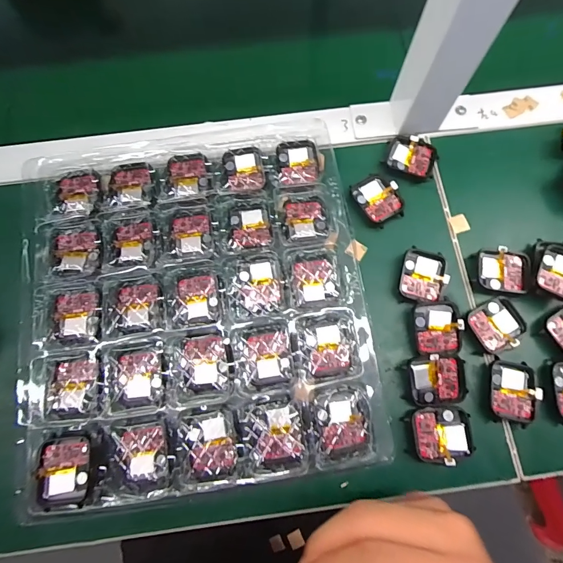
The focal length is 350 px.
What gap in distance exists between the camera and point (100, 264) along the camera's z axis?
0.29 metres

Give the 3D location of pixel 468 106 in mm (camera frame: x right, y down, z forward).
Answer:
(181, -170, 340)

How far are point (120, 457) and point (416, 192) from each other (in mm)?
322

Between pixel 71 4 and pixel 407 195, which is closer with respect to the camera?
pixel 407 195

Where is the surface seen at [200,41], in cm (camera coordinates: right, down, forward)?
(-15.6, -46.2, 67.5)

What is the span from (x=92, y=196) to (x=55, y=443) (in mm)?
193

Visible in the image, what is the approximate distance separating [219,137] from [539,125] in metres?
0.30

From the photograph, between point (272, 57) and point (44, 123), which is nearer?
point (44, 123)

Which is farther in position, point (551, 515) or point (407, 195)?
point (551, 515)

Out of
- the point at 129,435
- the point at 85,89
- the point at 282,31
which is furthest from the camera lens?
the point at 282,31

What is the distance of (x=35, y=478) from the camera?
239 millimetres

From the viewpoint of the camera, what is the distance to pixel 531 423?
0.860 feet

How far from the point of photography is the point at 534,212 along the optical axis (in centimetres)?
32.8

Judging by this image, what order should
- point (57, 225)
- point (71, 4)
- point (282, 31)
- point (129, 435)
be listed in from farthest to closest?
point (71, 4), point (282, 31), point (57, 225), point (129, 435)

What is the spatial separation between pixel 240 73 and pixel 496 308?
0.69 metres

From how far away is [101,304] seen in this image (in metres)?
0.28

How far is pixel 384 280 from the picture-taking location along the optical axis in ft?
0.98

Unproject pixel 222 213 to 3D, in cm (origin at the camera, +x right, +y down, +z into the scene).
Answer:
(-5.0, -5.8, 29.6)

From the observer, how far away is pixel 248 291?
278 millimetres

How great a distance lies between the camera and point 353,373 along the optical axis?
26.7 cm

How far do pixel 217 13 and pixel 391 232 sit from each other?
63.4 centimetres

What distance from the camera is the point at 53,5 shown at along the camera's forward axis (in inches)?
30.70

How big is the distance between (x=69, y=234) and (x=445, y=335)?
0.32m
